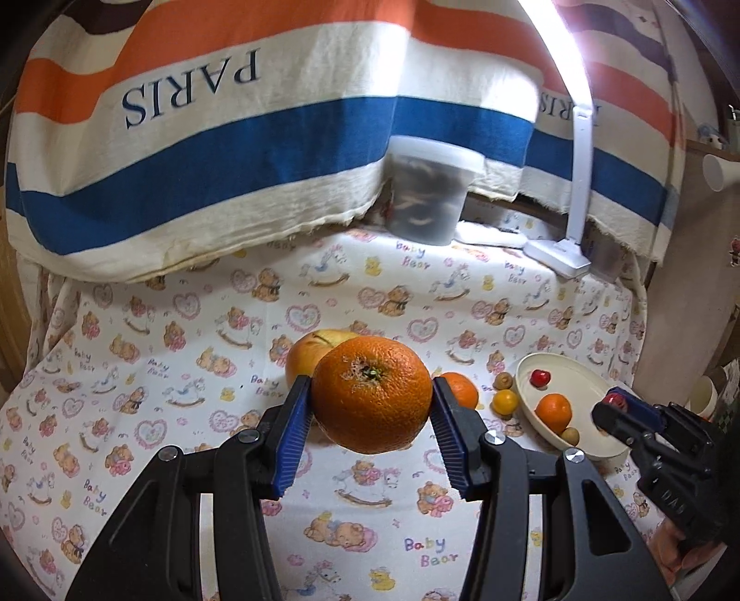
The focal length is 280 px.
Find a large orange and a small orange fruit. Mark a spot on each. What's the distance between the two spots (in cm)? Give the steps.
Large orange: at (371, 387), depth ~ 9.6 cm
Small orange fruit: at (463, 389), depth ~ 25.9 cm
Offset in the image plane ~ 10.5 cm
Depth offset = 25.9 - 9.6 = 16.3 cm
Straight-line distance = sqrt(offset in the image plane**2 + depth offset**2) = sqrt(10.5**2 + 16.3**2) = 19.4 cm
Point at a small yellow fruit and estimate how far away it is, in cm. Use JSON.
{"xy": [504, 401], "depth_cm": 27.2}
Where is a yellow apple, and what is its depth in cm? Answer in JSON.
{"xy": [301, 359], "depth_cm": 21.5}
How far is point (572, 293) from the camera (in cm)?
33.0
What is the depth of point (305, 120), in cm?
18.5
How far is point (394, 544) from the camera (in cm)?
14.9
